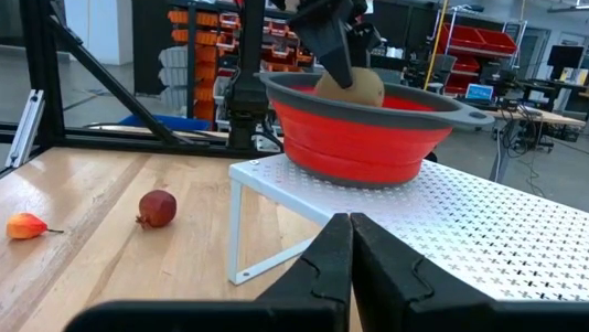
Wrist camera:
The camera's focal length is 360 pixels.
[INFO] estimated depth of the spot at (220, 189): 61.0cm
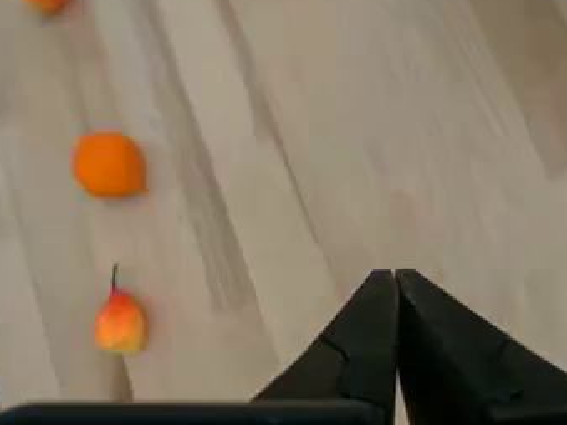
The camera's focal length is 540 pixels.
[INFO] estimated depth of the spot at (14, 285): 37.4cm
